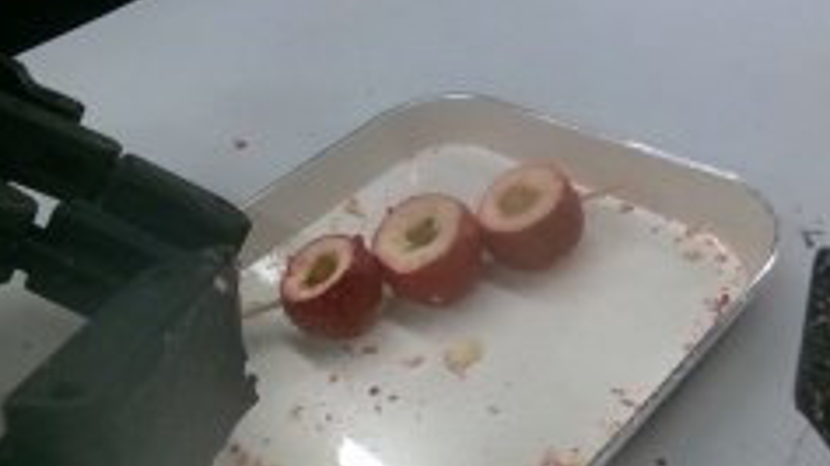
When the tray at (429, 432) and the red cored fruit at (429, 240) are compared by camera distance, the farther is the red cored fruit.
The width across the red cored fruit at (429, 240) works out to 2.7cm.
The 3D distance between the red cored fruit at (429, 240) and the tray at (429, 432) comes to 5.8cm.
